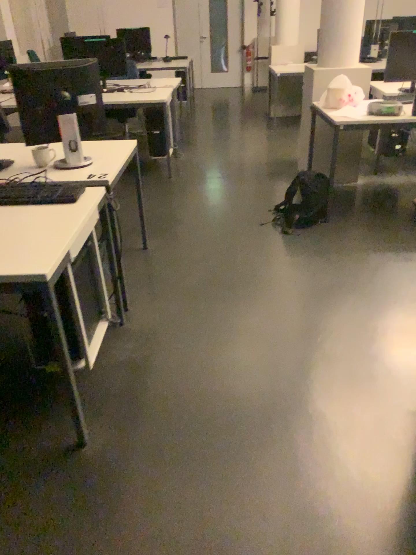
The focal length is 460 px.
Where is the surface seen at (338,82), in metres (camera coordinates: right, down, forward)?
(1.04, -1.50, 3.62)

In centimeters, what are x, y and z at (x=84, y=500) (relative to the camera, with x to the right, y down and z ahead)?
(-40, 75, 150)

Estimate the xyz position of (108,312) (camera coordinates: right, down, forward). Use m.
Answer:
(-0.50, 0.21, 2.32)

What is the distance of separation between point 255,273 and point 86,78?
1425 mm

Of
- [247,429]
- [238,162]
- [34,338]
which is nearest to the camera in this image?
[247,429]

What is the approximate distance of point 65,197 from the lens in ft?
6.36

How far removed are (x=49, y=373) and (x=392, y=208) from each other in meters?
2.89

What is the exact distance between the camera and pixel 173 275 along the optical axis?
111 inches

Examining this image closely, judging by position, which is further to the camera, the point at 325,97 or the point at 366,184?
the point at 366,184

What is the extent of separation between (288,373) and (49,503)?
1060mm

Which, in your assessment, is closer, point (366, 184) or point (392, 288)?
point (392, 288)

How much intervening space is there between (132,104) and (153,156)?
548 mm

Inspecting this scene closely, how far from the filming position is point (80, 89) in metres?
2.26

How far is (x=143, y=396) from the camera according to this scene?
1.91 m

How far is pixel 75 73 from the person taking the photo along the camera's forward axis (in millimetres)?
2225

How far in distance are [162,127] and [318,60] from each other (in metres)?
1.62

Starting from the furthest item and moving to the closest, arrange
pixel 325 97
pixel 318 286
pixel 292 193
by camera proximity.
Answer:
pixel 325 97 > pixel 292 193 > pixel 318 286

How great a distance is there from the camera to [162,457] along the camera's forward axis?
164 centimetres

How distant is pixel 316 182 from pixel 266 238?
561mm

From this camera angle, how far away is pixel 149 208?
12.6 ft

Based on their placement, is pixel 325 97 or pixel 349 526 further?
pixel 325 97

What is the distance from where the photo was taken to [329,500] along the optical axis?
1465mm

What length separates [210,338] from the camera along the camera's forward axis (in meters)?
2.26
